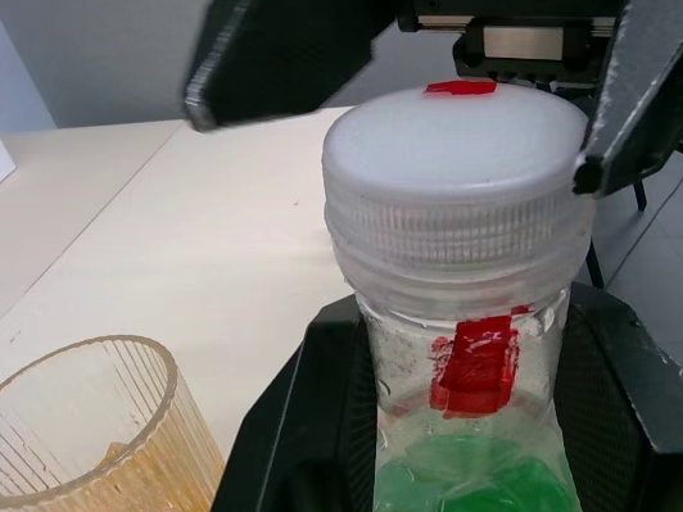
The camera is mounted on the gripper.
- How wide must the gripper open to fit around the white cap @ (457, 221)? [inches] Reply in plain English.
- I'd estimate 1.2 inches.
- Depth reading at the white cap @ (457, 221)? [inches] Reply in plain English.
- Its depth is about 2.2 inches.
